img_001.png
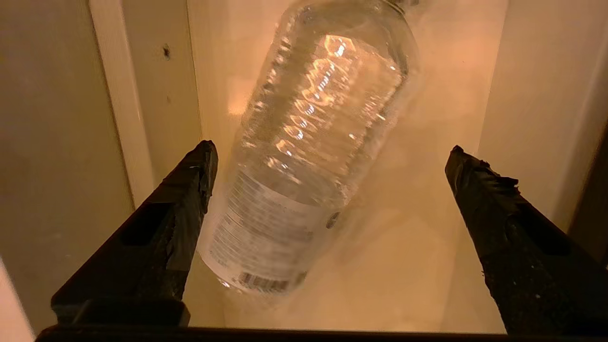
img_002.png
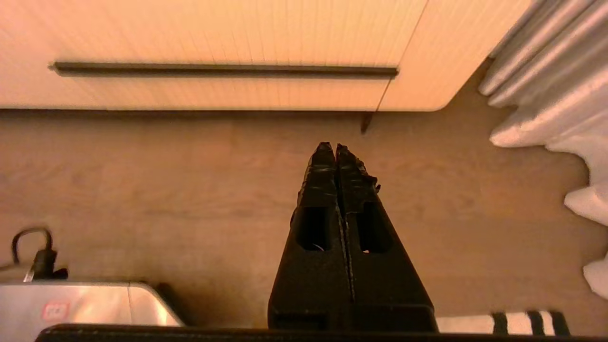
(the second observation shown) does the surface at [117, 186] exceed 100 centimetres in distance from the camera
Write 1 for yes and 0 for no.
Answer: 0
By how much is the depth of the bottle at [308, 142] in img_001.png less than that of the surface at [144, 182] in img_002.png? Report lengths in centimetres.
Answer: 53.2
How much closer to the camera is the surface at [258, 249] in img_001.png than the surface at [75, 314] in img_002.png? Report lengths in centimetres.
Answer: 29.8
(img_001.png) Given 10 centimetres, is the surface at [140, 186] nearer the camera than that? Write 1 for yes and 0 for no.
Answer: 0
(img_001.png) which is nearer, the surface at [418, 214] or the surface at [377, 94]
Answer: surface at [377, 94]
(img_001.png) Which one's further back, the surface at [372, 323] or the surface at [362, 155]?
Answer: surface at [372, 323]
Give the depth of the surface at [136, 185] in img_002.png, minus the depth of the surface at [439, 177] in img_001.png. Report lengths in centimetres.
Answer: 45.9
